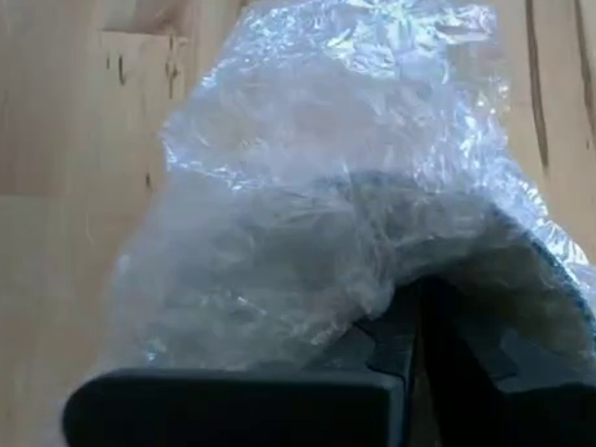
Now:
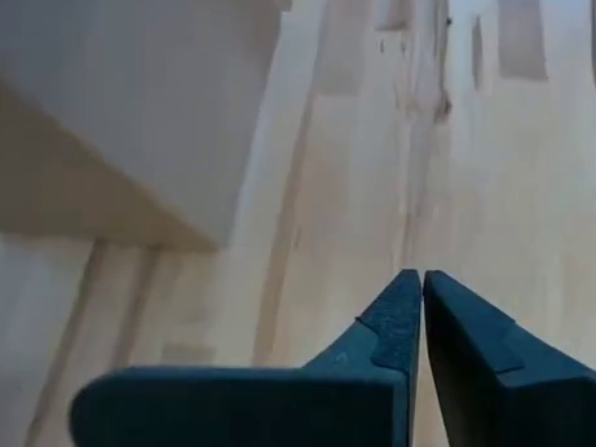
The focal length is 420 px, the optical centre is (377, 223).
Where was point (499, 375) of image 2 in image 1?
on the gripper
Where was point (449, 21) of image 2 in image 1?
out of view
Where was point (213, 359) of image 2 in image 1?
out of view
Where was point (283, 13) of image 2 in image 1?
out of view
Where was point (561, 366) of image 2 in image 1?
on the gripper
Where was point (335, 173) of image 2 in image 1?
out of view
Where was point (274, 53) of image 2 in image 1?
out of view
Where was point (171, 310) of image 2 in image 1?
out of view
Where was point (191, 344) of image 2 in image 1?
out of view
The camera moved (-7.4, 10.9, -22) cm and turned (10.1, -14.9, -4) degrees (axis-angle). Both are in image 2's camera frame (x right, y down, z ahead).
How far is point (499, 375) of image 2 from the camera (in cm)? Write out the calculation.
Match in image 1: it moves with the camera, so can't triangulate
Estimated depth ≈ 5.8 cm
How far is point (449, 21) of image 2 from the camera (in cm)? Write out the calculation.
Match in image 1: out of view, so can't triangulate
Estimated depth ≈ 43.5 cm
